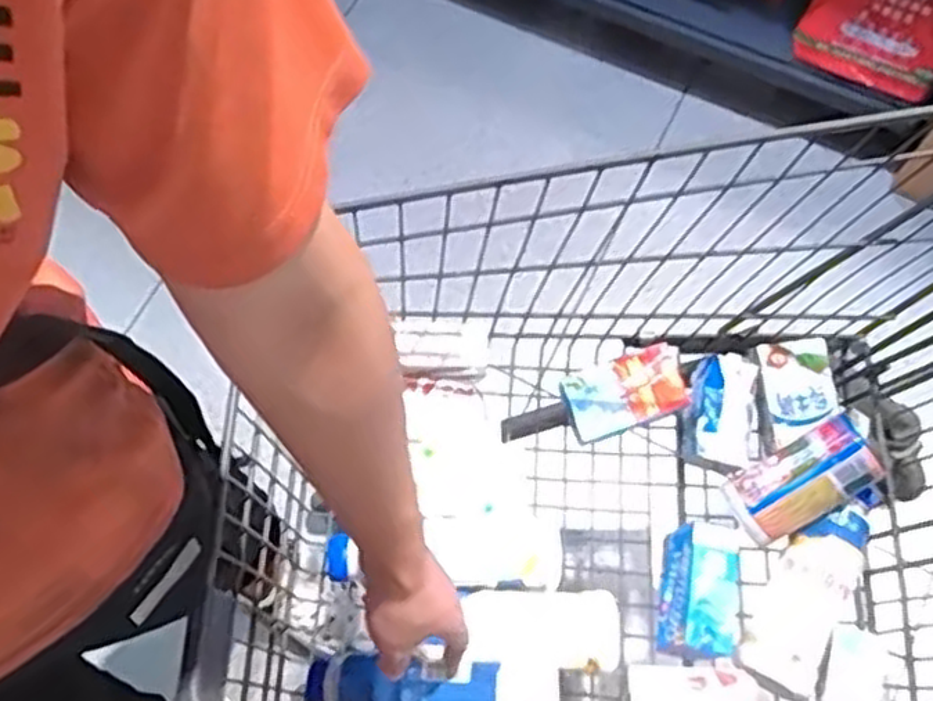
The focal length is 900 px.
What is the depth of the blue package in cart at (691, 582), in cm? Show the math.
Endpoints: (701, 523), (694, 659)
True span ≈ 12.0 cm
Span in the image = √((701 − 694)² + (659 − 523)²) = 136 px
Depth = focal length × true span ÷ span in the image = 900 × 12.0 ÷ 136 = 79.4 cm
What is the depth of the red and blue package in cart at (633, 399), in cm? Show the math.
Endpoints: (565, 405), (679, 362)
True span ≈ 11.6 cm
Span in the image = √((679 − 565)² + (405 − 362)²) = 122 px
Depth = focal length × true span ÷ span in the image = 900 × 11.6 ÷ 122 = 85.6 cm
